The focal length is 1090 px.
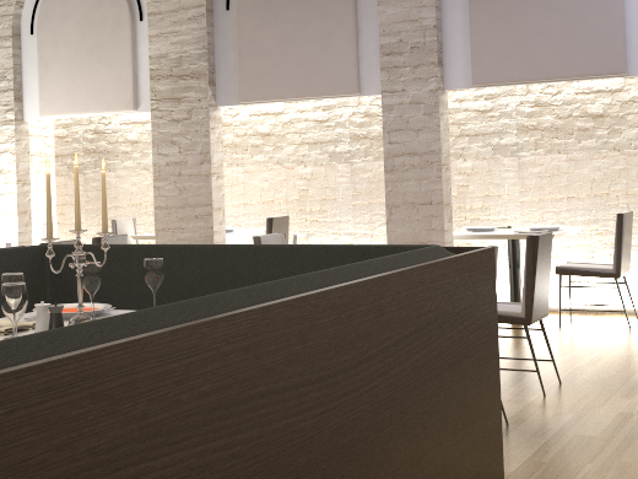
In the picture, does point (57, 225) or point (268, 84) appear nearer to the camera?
point (268, 84)

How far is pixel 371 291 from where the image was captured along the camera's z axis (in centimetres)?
335

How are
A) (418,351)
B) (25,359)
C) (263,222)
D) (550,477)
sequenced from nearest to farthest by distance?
(25,359)
(418,351)
(550,477)
(263,222)

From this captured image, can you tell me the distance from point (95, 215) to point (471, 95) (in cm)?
447

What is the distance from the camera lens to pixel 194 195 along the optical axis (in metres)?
9.69

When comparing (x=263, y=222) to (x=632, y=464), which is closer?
(x=632, y=464)

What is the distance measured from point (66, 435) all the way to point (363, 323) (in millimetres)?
1410

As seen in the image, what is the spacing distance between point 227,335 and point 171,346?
24cm

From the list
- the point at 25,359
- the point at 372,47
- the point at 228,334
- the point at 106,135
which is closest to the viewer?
the point at 25,359

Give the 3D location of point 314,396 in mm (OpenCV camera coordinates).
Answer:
(-14, 420, 2987)

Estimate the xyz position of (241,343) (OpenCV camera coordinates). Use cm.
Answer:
(-19, 25, 262)

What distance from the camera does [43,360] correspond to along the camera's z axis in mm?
1984

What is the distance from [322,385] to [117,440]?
37.5 inches

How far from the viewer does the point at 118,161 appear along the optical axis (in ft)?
38.8

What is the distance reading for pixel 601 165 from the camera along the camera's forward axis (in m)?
9.64

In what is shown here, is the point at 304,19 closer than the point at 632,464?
No

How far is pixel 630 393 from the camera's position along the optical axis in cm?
641

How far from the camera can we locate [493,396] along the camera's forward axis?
4.47 metres

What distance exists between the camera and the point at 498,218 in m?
10.1

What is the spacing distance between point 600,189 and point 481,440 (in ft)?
18.9

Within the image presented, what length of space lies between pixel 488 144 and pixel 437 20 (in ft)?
5.77

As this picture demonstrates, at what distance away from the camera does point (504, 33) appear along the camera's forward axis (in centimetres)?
847

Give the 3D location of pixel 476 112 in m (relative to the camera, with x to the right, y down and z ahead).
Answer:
(1.44, -1.17, 10.07)
